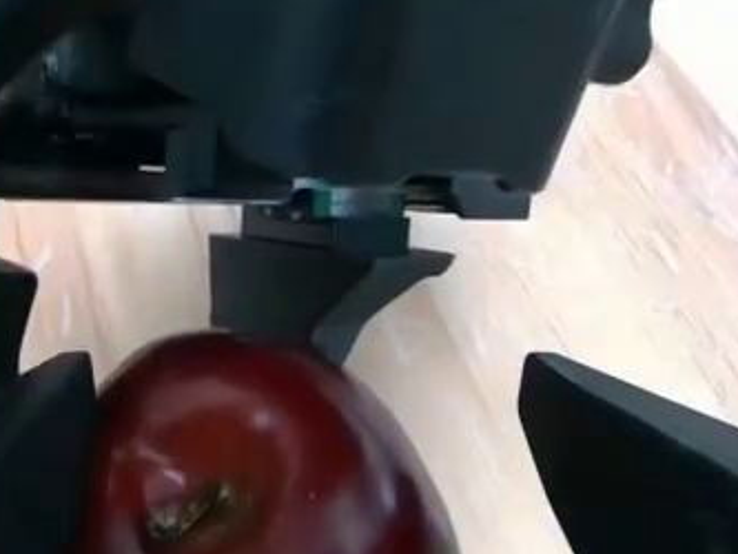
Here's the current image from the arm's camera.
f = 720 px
Depth ordering question: the spot at pixel <648, 151> in front of the spot at pixel <442, 424> relative to the camera? -> No
Depth ordering question: the spot at pixel <586, 444> in front of the spot at pixel <129, 244> relative to the camera? -> Yes
Depth ordering question: the spot at pixel <592, 125> in front of the spot at pixel <45, 169> relative to the camera? -> No
I'd like the distance from the camera to the spot at pixel <176, 442>. Report lengths in millimeters. -> 92
Work out how far the spot at pixel <648, 151> is from the spot at pixel <129, 244>. Report lengths in millimeters. -> 159
